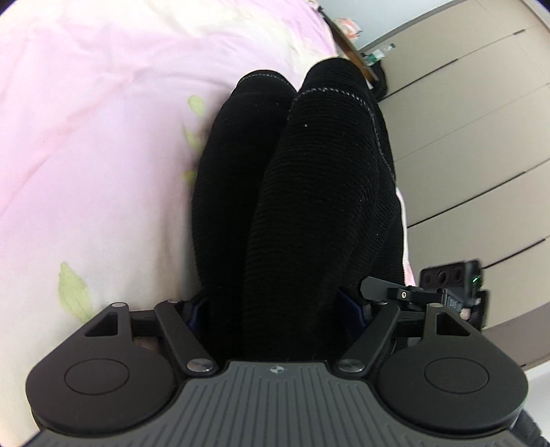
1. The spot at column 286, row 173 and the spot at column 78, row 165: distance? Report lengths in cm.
9.2 centimeters
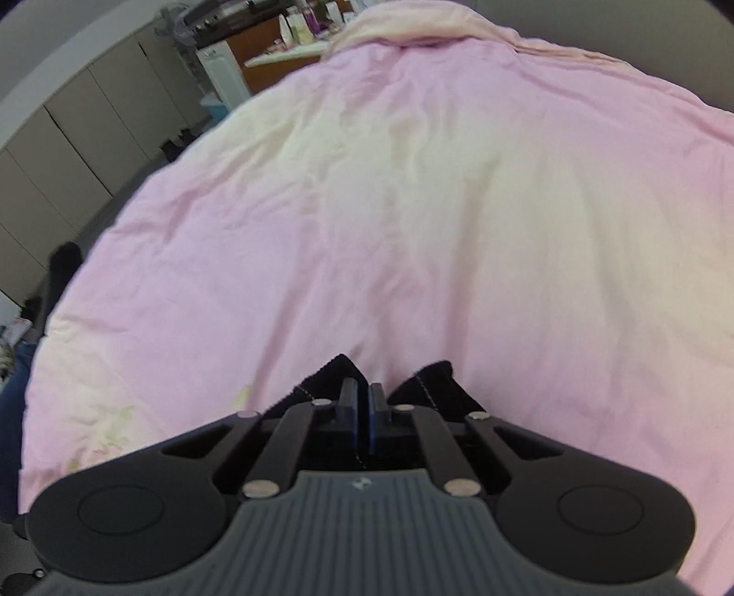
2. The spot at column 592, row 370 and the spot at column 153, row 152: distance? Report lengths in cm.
297.2 centimeters
